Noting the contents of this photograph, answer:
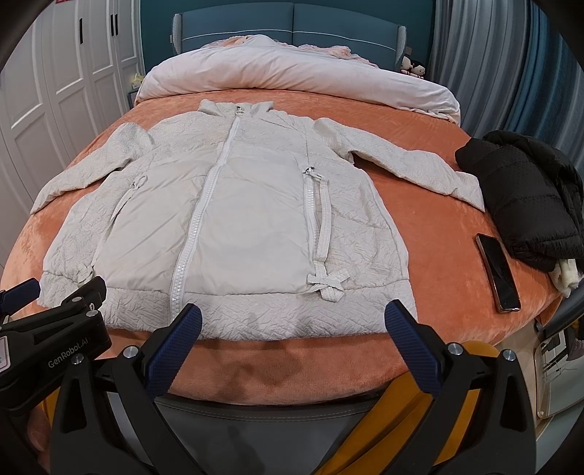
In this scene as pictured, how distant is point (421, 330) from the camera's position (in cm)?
8.0

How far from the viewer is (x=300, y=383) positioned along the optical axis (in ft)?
0.642

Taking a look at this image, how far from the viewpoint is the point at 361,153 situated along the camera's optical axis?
389mm

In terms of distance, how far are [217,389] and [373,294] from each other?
185 mm

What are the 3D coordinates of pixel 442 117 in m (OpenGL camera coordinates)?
(0.839, 0.680, -0.916)

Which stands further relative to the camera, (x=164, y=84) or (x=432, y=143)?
(x=164, y=84)

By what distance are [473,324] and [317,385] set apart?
237mm

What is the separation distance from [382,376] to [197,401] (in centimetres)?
19.9

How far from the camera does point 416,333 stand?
7.9 centimetres

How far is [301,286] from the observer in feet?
0.668

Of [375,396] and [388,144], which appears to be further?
[388,144]

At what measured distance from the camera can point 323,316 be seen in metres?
0.193

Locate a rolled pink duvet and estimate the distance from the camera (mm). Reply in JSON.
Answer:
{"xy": [292, 77], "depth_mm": 801}

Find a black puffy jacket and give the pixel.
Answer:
[529, 197]

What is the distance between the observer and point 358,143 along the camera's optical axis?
407 mm

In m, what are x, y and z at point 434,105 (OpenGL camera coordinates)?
(0.777, 0.729, -0.890)

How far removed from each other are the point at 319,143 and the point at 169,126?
36.2 centimetres

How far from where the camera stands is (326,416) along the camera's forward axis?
6.94 inches

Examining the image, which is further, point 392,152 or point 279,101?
point 279,101

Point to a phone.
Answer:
(498, 272)
